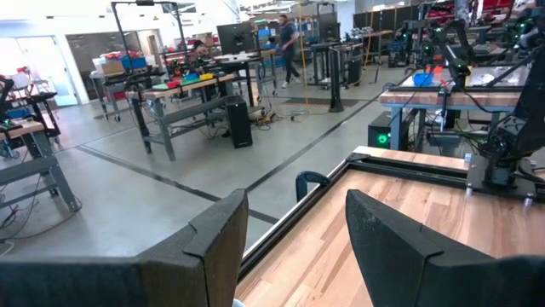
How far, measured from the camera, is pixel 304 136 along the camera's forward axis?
372.3 centimetres

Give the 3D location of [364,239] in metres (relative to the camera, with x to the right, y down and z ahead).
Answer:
(0.029, 0.027, 0.088)

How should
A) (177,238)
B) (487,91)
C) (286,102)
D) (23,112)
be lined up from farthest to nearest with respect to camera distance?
1. (286,102)
2. (23,112)
3. (487,91)
4. (177,238)

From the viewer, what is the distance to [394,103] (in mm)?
1681

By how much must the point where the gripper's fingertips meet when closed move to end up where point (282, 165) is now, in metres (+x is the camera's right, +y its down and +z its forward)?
(0.076, 0.089, 2.875)

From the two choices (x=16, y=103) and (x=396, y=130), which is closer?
(x=396, y=130)

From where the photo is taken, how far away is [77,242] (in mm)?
2193

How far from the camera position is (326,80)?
240.25 inches

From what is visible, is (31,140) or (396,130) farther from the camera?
(31,140)

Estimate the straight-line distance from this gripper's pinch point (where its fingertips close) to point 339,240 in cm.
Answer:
50.4

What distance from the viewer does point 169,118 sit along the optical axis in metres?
3.412

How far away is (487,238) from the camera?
522 millimetres

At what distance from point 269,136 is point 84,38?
4644 millimetres

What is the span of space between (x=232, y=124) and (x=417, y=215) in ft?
10.065

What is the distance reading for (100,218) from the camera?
2.474m

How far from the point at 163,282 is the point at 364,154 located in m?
0.912

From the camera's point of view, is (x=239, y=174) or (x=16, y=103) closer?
(x=239, y=174)

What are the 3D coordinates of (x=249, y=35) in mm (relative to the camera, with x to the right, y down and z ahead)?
(-399, -1969, 4503)

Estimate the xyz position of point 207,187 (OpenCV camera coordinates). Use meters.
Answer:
(-0.672, 0.314, 2.771)

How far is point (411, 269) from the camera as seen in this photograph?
0.064m

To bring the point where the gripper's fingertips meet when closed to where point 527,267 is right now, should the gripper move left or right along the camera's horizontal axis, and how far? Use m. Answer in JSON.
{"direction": "right", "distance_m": 0.026}

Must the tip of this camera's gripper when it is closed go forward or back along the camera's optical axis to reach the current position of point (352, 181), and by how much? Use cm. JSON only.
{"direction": "forward", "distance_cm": 67.6}

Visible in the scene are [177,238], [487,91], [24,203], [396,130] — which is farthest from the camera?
[24,203]

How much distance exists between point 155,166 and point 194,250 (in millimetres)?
3647

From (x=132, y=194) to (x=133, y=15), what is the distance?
13.935 ft

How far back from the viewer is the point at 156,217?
7.827 ft

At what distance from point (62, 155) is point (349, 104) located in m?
4.768
